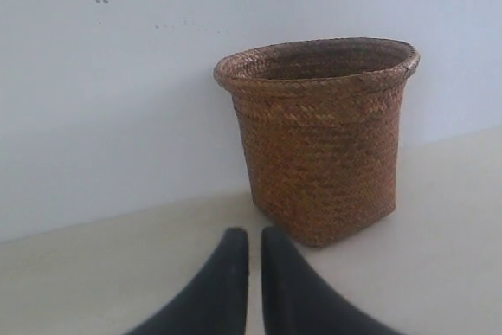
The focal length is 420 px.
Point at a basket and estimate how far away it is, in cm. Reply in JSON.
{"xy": [318, 161], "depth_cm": 48.1}
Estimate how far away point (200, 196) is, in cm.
69.6
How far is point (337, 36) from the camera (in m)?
0.69
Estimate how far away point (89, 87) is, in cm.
59.1
